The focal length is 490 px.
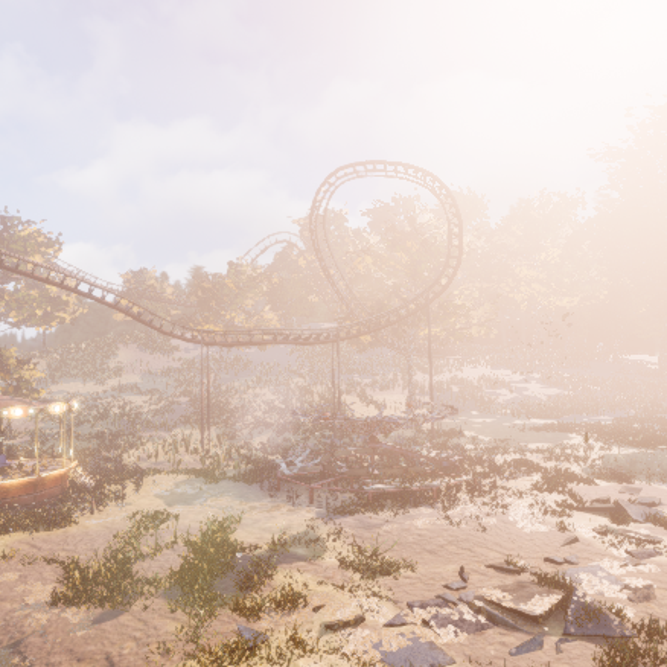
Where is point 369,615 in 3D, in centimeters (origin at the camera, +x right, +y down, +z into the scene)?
(98, 778, 1337)

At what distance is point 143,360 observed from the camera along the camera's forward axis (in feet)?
237

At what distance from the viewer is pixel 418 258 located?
48.1 metres

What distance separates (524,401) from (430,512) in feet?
133

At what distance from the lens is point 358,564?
1687cm

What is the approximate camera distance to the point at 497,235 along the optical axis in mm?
78787

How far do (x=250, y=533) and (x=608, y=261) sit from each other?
74351mm

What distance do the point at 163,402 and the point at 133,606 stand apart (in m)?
42.8

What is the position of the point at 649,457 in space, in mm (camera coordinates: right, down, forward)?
(19300, 7623, 29816)

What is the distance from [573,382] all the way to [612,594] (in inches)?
2220

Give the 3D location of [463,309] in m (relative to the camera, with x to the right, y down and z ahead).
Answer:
(13.55, -2.40, 50.84)

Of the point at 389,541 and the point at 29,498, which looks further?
the point at 29,498

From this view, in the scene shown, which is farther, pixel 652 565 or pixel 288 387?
pixel 288 387

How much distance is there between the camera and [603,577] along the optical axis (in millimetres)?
15348

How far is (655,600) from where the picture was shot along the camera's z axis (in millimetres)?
14069

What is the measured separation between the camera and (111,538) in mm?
19807

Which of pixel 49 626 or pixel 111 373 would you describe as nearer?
pixel 49 626

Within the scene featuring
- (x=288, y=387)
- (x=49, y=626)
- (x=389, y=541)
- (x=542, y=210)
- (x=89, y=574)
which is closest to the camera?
(x=49, y=626)

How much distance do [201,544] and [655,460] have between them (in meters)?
27.0

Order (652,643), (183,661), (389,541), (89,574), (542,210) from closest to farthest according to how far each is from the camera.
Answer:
(183,661) → (652,643) → (89,574) → (389,541) → (542,210)

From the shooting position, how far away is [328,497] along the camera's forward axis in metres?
25.3

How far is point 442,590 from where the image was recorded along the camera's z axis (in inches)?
593

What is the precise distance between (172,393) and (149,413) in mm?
11492
